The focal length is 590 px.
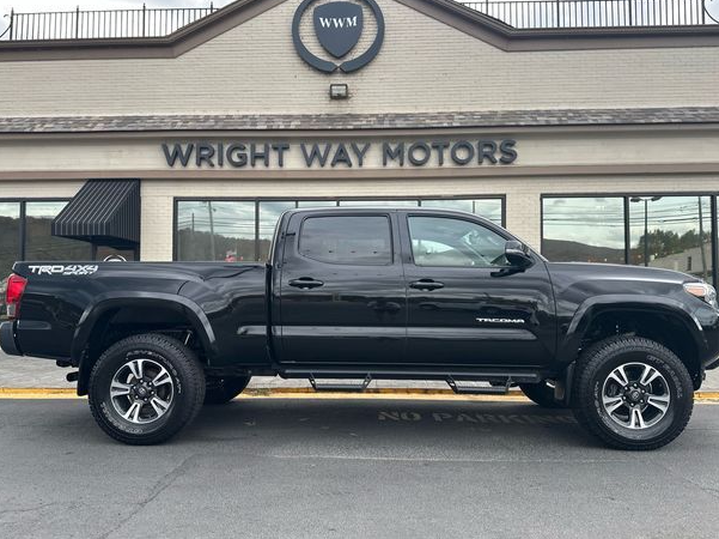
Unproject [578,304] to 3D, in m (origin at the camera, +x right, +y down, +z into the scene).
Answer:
(1.82, 0.29, 4.88)

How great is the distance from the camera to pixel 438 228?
523cm

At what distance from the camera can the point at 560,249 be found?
38.0 feet

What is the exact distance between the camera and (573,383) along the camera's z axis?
4.95m

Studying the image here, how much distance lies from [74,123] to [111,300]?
8.67 m

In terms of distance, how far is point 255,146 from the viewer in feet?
38.8

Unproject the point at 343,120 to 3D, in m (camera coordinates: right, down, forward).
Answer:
(-0.31, -3.01, 11.85)

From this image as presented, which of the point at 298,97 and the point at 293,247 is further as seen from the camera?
the point at 298,97

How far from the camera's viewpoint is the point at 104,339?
5.28 m

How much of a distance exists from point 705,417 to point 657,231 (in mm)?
6160

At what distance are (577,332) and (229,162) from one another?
28.4ft

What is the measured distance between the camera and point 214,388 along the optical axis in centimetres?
639

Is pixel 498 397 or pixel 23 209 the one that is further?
pixel 23 209

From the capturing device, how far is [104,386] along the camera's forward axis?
16.2 ft

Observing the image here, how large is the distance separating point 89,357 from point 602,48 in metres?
11.3

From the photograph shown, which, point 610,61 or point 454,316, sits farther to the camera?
point 610,61

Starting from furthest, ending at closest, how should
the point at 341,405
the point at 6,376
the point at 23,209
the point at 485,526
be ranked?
the point at 23,209 → the point at 6,376 → the point at 341,405 → the point at 485,526

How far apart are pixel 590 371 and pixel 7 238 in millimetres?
11732

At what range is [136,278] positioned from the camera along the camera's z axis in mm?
5041

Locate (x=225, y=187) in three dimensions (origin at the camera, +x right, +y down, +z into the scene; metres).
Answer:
(-2.72, -1.67, 11.92)

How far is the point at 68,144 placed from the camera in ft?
39.0

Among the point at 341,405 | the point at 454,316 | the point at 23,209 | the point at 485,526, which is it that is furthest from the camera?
the point at 23,209

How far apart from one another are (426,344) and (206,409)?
112 inches
